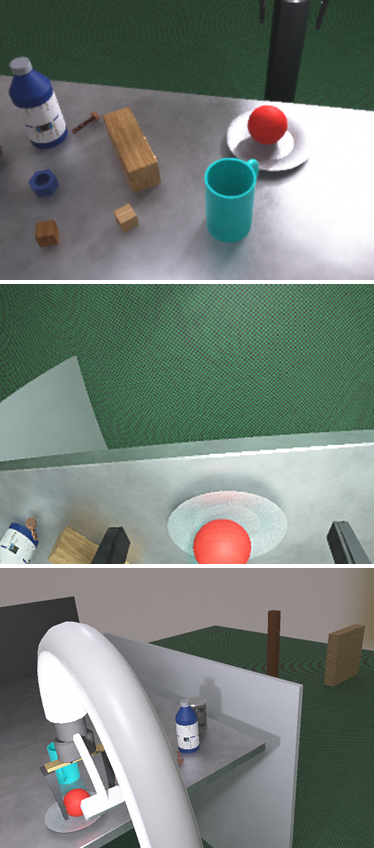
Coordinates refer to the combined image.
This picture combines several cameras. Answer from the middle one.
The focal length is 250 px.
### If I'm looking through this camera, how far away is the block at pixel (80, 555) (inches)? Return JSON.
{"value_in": 12.3}

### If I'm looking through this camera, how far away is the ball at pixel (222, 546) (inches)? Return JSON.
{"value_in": 8.7}

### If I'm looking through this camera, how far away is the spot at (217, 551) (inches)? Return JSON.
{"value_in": 8.7}

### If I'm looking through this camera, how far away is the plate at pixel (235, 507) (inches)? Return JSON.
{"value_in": 10.3}

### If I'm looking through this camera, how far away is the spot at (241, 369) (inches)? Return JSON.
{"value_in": 43.7}

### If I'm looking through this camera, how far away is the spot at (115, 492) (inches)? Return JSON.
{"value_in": 11.0}

